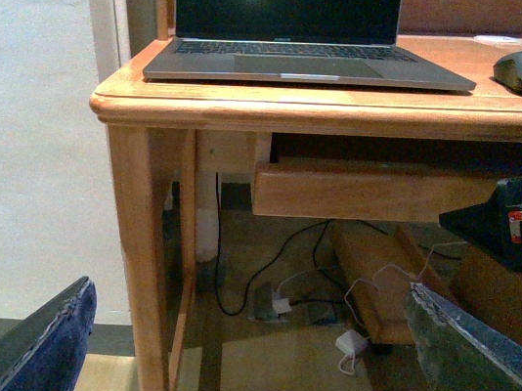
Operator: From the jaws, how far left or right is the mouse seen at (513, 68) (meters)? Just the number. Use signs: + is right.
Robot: 0.279
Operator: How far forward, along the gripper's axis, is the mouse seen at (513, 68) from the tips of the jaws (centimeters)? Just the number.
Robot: 31.2
